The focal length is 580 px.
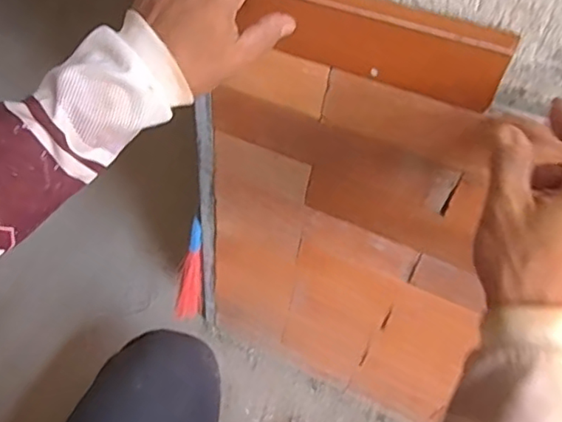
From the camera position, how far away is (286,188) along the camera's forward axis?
62.8 centimetres

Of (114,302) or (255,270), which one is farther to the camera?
(114,302)

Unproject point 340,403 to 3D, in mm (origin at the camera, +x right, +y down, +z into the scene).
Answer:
(89, 310, 971)

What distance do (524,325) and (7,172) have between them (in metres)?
0.322

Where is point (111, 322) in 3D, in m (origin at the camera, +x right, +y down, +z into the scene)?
(-0.308, 0.202, 1.013)

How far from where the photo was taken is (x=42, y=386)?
93.0 cm

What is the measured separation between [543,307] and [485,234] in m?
0.052

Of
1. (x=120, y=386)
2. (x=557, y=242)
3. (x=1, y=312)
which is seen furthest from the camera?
(x=1, y=312)

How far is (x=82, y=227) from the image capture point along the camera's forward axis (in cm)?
103.9

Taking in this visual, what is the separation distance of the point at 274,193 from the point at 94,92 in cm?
30.8

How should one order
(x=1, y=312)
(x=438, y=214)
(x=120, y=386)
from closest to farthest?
(x=438, y=214) → (x=120, y=386) → (x=1, y=312)

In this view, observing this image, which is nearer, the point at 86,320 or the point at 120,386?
the point at 120,386

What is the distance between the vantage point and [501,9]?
43.2cm

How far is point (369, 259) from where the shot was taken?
668mm

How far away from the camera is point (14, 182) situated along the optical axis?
0.349m

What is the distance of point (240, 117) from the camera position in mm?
587

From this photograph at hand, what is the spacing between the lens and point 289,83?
520mm

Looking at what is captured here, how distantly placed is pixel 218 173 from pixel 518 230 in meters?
0.360

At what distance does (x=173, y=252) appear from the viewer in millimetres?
1055

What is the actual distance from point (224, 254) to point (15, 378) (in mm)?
449

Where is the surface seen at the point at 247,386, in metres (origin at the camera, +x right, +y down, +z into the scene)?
(-0.059, 0.289, 0.966)

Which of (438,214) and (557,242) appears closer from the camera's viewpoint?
(557,242)

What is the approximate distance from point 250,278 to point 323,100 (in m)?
0.391
